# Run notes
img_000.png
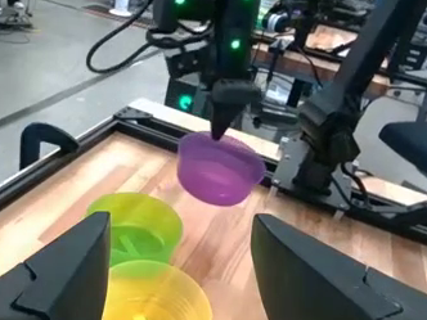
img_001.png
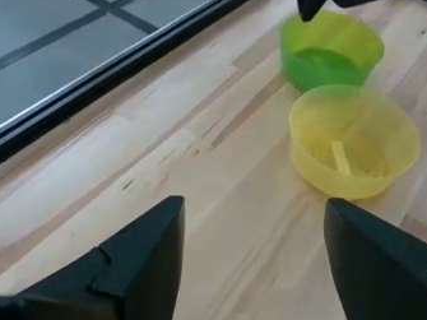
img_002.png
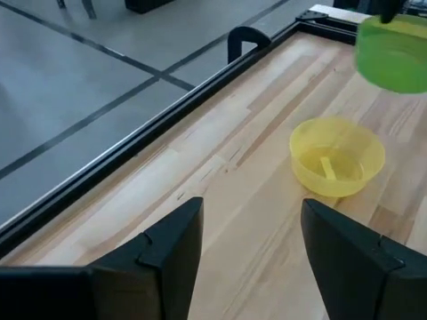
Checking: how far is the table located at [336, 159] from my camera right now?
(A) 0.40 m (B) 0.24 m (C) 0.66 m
A
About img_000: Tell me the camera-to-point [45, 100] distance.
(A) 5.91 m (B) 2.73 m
B
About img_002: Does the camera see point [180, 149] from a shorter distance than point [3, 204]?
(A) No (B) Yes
B
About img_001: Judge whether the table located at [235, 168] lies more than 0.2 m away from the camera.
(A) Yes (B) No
A
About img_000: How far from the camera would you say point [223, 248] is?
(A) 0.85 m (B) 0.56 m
B
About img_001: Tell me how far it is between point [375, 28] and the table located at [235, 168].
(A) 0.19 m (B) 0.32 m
B
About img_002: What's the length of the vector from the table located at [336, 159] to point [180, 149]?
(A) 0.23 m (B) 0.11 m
A
